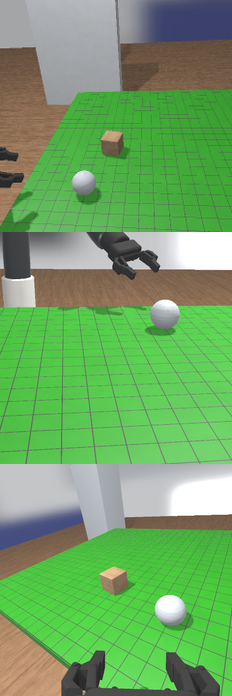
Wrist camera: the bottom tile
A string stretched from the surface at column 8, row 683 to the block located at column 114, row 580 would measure 105.2cm.
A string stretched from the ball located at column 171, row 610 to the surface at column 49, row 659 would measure 105.2cm.
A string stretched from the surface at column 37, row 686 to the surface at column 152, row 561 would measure 96.0cm.
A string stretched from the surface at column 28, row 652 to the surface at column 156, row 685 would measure 118.3cm.
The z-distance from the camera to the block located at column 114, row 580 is 37.7cm.
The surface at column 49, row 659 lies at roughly 103.3cm from the camera.
